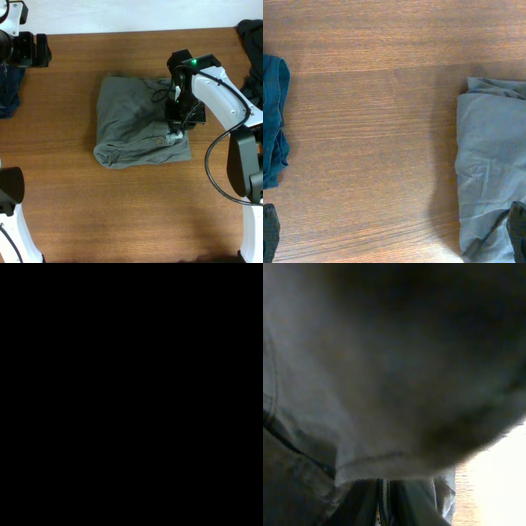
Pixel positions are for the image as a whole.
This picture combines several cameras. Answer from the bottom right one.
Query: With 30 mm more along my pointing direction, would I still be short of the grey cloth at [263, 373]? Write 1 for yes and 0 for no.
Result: 1
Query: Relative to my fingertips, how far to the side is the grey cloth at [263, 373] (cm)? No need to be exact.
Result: left: 6 cm
